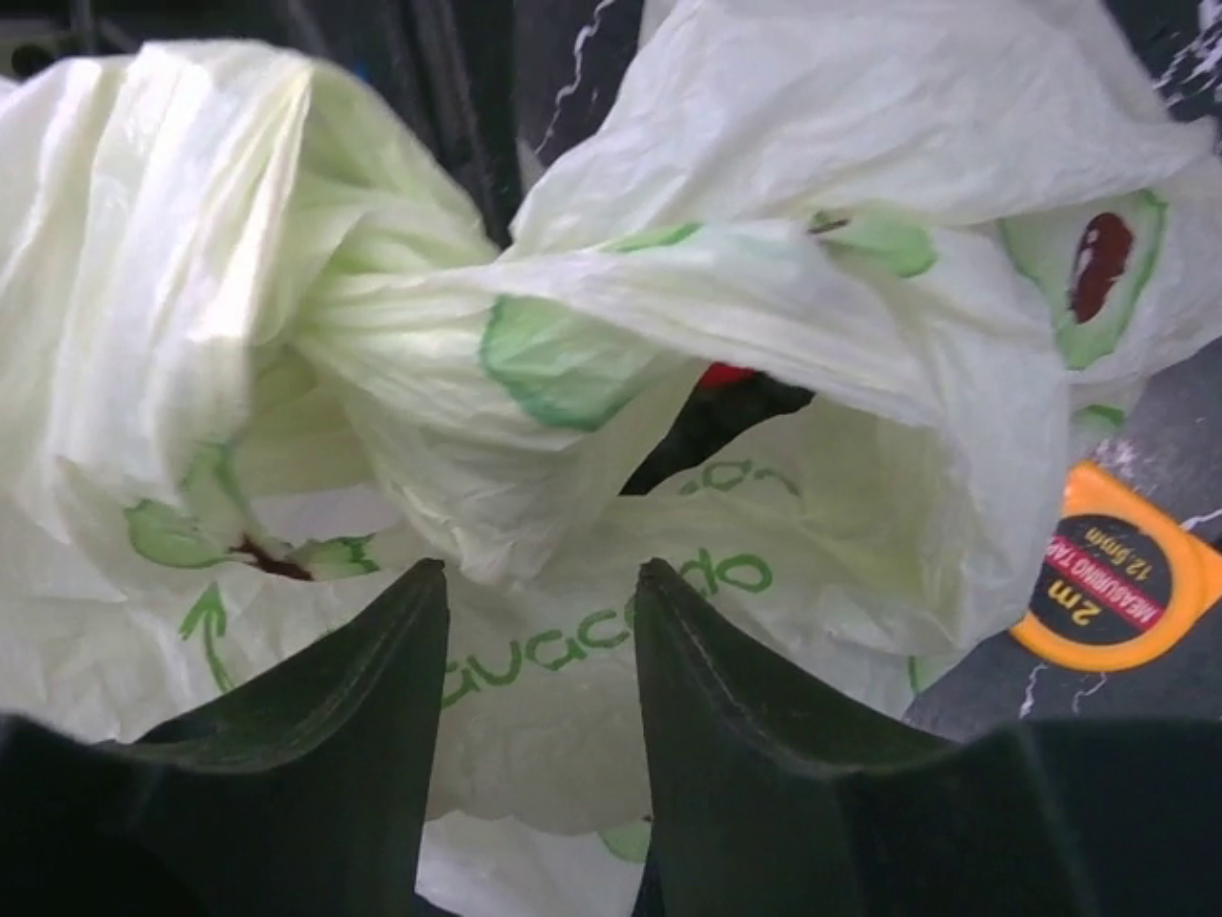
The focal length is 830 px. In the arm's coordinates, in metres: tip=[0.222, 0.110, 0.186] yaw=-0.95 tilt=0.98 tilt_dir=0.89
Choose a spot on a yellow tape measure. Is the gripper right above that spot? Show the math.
Yellow tape measure: pixel (1135, 577)
Going straight down, the gripper lands at: (538, 573)
Gap right in the picture ≈ 0.131 m
Gap up in the picture ≈ -0.011 m
Picture right, in the arm's axes = (cos(yaw), sin(yaw)) = (cos(-0.95), sin(-0.95)) = (0.582, -0.813)
Picture up, in the arm's axes = (-sin(yaw), cos(yaw)) = (0.813, 0.582)
Move = gap right × picture right + gap up × picture up = 0.131 × (0.582, -0.813) + (-0.011) × (0.813, 0.582) = (0.067, -0.113) m
Goal = tip + move = (0.222, 0.110) + (0.067, -0.113) = (0.289, -0.003) m
Distance to move = √(0.067² + (-0.113)²) = 0.131 m
Lined up (within 0.02 m)? 0.131 ≥ 0.02, so no
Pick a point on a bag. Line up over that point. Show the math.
Bag: pixel (163, 367)
Going straight down, the gripper lands at: (538, 573)
Gap right in the picture ≈ -0.020 m
Gap up in the picture ≈ 0.028 m
Picture right, in the arm's axes = (cos(yaw), sin(yaw)) = (cos(-0.95), sin(-0.95)) = (0.582, -0.813)
Picture up, in the arm's axes = (-sin(yaw), cos(yaw)) = (0.813, 0.582)
Move = gap right × picture right + gap up × picture up = -0.020 × (0.582, -0.813) + 0.028 × (0.813, 0.582) = (0.011, 0.033) m
Goal = tip + move = (0.222, 0.110) + (0.011, 0.033) = (0.233, 0.143) m
Distance to move = √(0.011² + 0.033²) = 0.035 m
Lined up already (within 0.02 m)? 0.035 ≥ 0.02, so no
